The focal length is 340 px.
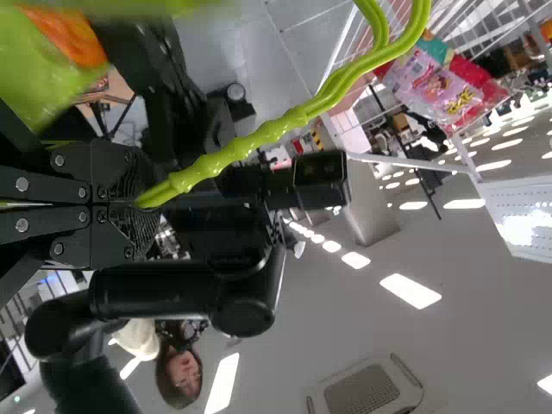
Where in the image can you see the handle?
(234,149)

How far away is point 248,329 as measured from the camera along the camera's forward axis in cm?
37.2

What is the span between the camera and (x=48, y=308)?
1.575 feet

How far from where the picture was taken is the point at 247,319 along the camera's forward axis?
366 mm

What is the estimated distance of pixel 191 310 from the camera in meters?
0.395

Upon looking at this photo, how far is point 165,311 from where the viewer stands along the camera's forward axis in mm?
406

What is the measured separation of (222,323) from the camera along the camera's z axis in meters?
0.370

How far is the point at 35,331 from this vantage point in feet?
1.544

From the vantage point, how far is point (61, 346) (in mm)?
466
